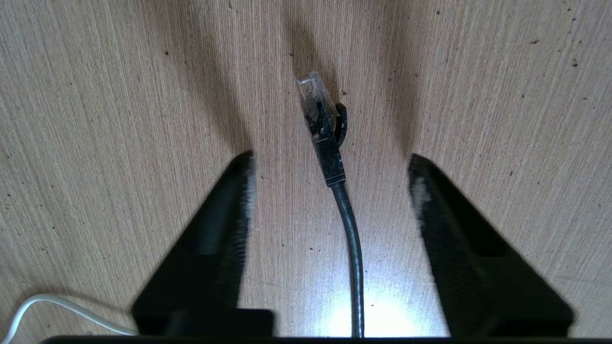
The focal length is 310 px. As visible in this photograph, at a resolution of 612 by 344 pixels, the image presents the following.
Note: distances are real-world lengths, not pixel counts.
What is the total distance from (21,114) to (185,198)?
2.51 inches

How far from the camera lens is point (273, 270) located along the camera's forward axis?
0.502ft

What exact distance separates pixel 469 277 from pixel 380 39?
3.11 inches

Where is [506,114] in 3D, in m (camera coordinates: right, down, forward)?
(0.078, -0.024, 0.122)

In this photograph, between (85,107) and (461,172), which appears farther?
(461,172)

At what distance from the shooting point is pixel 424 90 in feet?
0.38

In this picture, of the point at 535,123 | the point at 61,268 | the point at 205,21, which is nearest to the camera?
the point at 205,21

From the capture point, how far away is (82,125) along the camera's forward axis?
0.377 ft

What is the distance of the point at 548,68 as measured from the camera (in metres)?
0.11

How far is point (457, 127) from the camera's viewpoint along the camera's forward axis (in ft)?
0.40

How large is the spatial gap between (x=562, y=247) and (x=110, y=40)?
0.21 meters

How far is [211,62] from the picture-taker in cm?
10.7

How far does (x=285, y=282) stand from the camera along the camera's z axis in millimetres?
157

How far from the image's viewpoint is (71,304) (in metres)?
0.16

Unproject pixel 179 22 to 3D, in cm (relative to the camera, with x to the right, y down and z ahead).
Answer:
(-4.1, -5.0, 10.1)

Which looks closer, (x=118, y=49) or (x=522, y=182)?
(x=118, y=49)

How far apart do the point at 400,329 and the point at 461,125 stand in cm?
12.3
